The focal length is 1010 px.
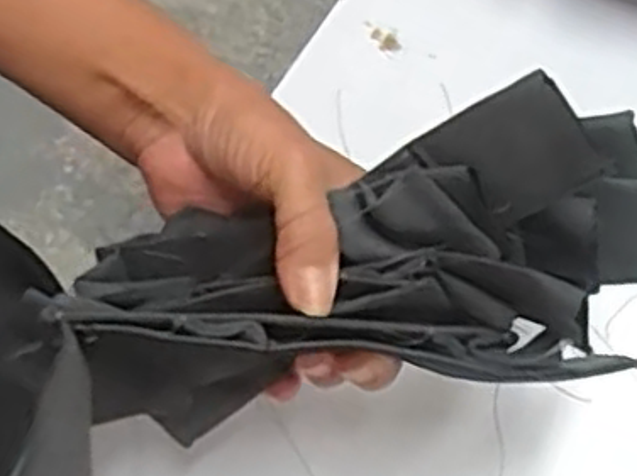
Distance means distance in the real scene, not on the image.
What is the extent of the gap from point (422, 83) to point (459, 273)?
21.8 cm

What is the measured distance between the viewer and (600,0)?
0.53 meters

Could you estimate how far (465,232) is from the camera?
330 mm

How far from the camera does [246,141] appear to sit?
346 millimetres

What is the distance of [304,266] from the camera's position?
0.33 metres

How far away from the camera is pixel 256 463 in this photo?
0.45 metres

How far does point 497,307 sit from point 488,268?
0.065ft

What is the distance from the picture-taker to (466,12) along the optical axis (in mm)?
534

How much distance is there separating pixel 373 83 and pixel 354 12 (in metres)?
0.04

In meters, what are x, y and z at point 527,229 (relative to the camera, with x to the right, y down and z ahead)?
(0.072, -0.003, 0.343)

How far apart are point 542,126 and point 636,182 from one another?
48 millimetres

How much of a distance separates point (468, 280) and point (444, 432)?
0.13 metres

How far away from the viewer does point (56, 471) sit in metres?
0.31

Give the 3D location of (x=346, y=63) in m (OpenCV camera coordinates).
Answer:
(0.015, -0.094, 0.537)

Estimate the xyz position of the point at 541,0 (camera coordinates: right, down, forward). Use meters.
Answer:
(0.121, -0.129, 0.532)

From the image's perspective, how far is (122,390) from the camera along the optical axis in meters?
0.38

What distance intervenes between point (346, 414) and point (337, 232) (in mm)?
143

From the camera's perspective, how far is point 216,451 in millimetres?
448
